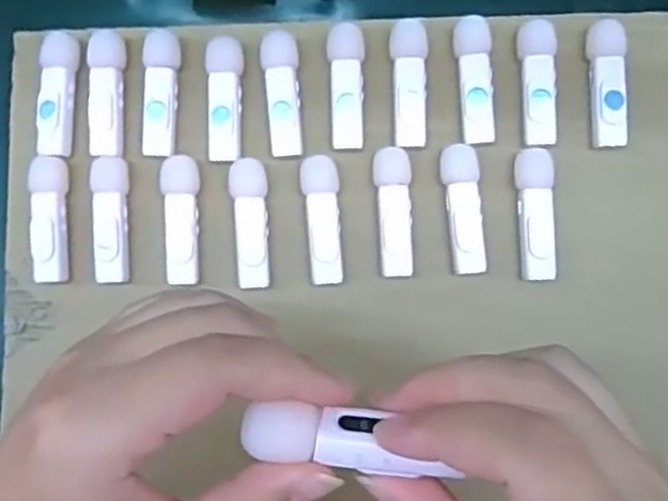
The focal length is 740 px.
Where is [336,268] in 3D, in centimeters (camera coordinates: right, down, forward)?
(0.1, 0.9, 36.6)

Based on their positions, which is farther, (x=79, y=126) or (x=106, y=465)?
(x=79, y=126)

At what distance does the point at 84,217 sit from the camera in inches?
14.86

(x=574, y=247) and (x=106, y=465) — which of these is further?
(x=574, y=247)

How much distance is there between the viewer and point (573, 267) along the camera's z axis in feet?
1.20

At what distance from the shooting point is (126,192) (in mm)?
379

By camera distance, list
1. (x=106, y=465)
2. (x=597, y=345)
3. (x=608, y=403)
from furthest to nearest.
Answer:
(x=597, y=345) → (x=608, y=403) → (x=106, y=465)

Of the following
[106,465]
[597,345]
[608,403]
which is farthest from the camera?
[597,345]

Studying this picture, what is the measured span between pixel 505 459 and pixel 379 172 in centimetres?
21.3

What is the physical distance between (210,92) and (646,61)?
224 millimetres

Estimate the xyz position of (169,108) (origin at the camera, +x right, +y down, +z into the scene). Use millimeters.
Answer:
(-84, -72, 377)

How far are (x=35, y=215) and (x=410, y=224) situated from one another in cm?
18.8

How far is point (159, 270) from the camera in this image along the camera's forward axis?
0.37 meters

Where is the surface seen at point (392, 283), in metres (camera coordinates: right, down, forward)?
(0.030, 0.017, 0.377)

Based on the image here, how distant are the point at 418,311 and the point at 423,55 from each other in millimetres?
130

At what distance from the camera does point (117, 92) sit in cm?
37.9

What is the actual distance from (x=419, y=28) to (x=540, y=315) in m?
0.16

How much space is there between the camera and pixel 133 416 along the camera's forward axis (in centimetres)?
18.3

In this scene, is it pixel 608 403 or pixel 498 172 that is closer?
pixel 608 403

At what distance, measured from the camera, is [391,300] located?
376 millimetres

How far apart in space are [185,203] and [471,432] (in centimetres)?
22.7

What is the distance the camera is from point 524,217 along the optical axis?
366 mm

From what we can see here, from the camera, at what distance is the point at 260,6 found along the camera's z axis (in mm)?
390
